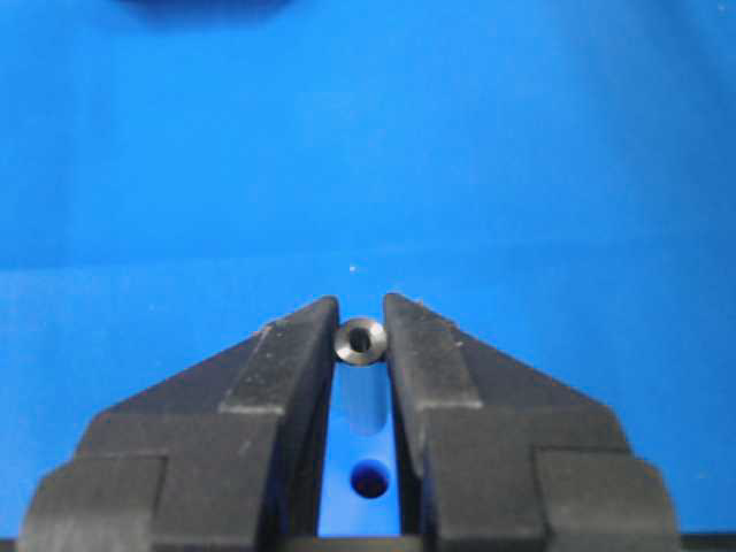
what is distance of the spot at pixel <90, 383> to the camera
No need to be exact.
Approximately 31 cm.
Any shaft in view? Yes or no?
yes
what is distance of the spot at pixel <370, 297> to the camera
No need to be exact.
The spot at pixel <370, 297> sits about 33 cm away.
